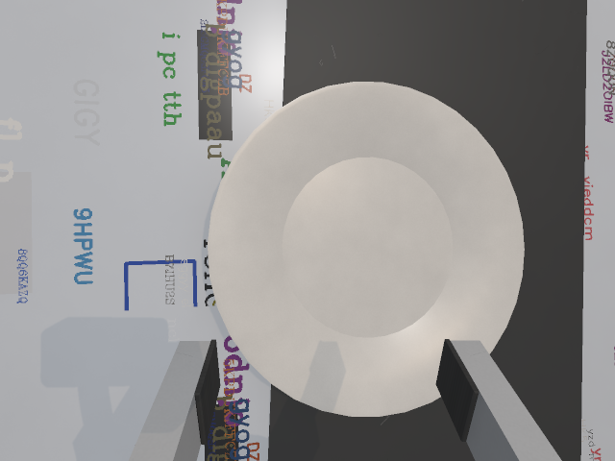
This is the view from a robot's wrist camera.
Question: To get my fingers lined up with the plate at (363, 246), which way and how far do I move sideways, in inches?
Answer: With respect to the gripper tips, the lateral displacement of the plate at (363, 246) is 1.3 inches to the right.

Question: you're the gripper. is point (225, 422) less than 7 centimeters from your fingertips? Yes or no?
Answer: No

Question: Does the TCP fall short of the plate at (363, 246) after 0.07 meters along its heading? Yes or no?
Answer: Yes

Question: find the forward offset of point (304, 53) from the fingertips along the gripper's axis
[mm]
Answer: The fingertips would come level with point (304, 53) after a forward move of 165 millimeters.

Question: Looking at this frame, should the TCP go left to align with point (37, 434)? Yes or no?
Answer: Yes

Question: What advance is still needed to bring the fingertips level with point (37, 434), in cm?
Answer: The approach depth from the fingertips to point (37, 434) is about 4.5 centimeters.

